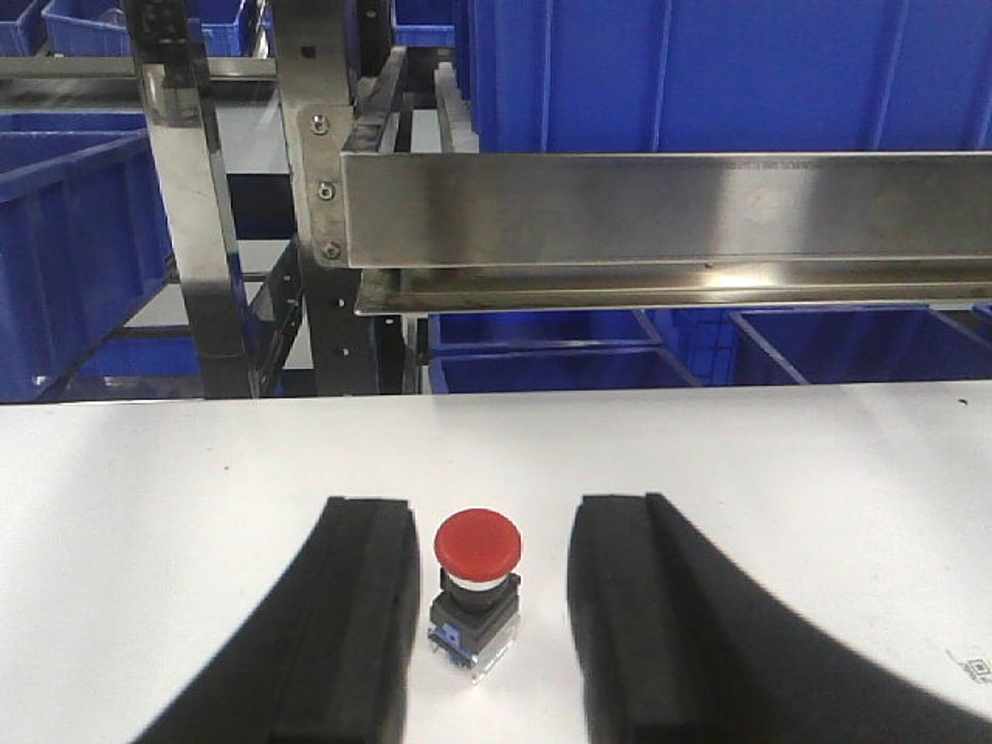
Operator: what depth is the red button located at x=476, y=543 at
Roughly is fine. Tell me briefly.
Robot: That's 0.33 m.
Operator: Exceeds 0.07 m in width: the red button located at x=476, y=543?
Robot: no
